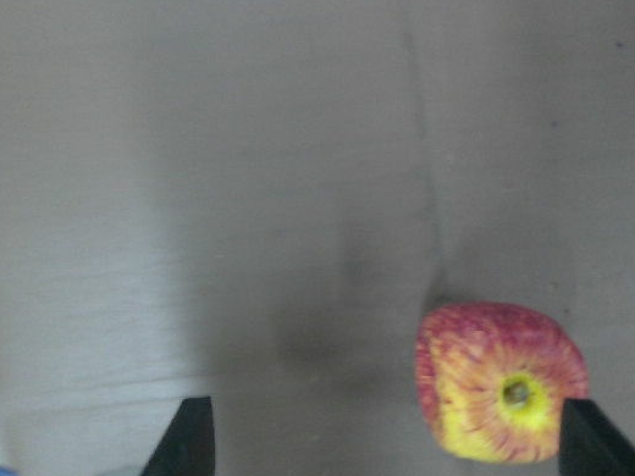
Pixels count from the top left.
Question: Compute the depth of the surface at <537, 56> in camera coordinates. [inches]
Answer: Approximately 9.2 in.

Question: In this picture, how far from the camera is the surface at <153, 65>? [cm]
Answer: Somewhere near 23.8 cm.

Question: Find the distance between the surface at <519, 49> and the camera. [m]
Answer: It's about 0.234 m away.

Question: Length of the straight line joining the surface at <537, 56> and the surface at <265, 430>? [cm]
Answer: It's about 19.8 cm.

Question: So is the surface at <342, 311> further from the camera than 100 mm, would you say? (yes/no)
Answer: yes

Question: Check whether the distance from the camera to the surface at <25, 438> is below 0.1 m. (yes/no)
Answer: no

